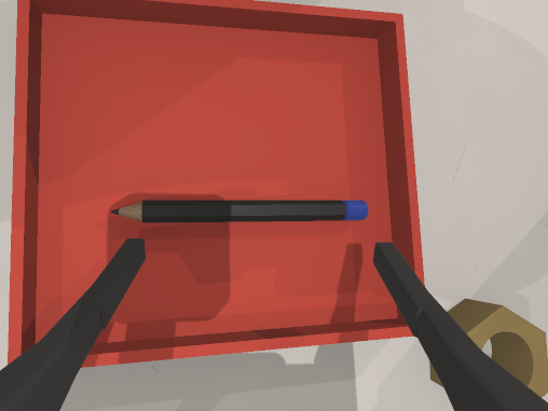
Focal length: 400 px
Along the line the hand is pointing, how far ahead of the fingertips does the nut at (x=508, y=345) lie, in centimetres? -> 1.6 centimetres
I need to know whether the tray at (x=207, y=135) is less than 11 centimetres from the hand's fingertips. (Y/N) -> Y
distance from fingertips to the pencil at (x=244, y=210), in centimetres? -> 1.7 centimetres
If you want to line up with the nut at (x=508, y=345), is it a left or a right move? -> right
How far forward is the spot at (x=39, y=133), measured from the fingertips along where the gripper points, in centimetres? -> 1.5 centimetres
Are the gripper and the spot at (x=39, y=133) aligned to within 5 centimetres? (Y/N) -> N
